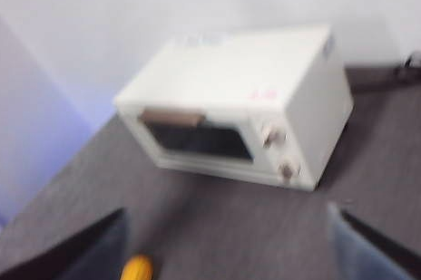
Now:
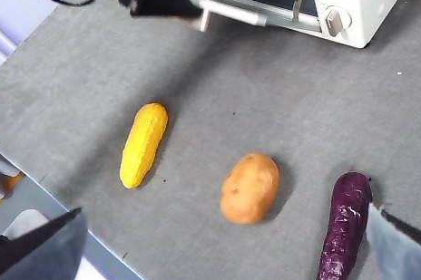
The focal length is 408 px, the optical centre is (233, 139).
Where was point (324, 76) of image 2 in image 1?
[288, 214]
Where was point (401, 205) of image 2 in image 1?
out of view
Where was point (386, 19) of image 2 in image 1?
[330, 163]
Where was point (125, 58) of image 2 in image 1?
hidden
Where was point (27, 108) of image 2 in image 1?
out of view
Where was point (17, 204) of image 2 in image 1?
out of view
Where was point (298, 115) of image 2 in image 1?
[271, 251]
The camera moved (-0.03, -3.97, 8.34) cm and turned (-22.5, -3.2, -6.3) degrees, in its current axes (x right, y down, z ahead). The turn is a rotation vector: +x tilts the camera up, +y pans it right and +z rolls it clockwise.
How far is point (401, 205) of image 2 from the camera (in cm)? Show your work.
Same point in image 1: out of view, so can't triangulate
Depth by eye ≈ 46.0 cm
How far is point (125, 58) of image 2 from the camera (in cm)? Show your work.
Same point in image 1: hidden, so can't triangulate
Depth by eye ≈ 73.7 cm
